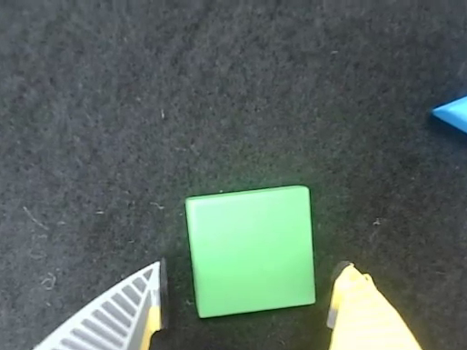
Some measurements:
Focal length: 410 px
how wide the green square seen at (250, 250) is? Measure in cm. A rough figure will do. Don't use digits. Four centimetres
Can you estimate how far the blue triangle seen at (462, 115) is from the green square seen at (250, 250)? Measure in cm. A rough figure will do. Don't use digits. Eight centimetres
